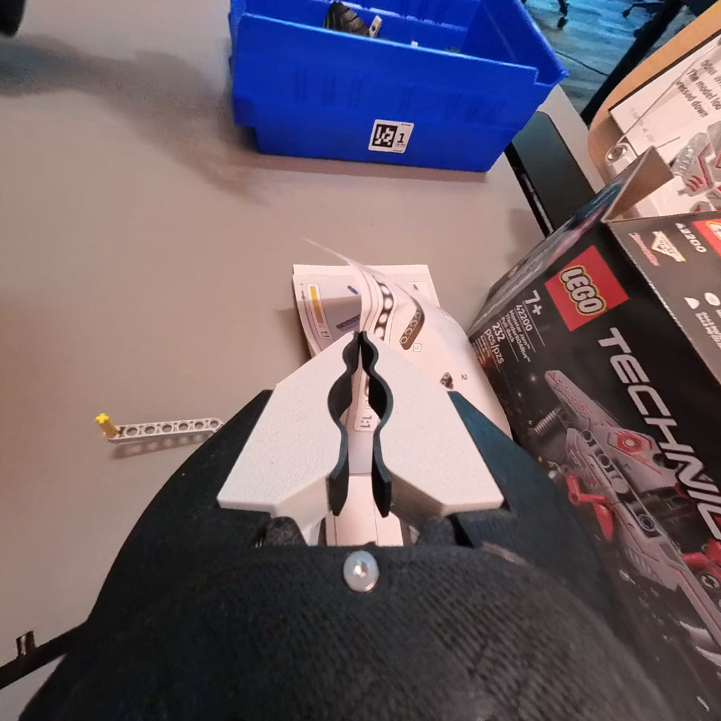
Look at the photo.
Estimate the depth separation of the small grey beam located at column 168, row 429 relative to the black box located at column 604, row 370. (Unit: centimeters) Answer in a sentence.
The gap is 3.7 cm.
How far does the camera sit from the booklet located at column 390, row 312, in centimeters? Answer in a sentence.
It's roughly 16.3 cm from the lens.
camera distance: the blue bin located at column 370, row 89 less than pixel column 245, row 345? Answer yes or no.
no
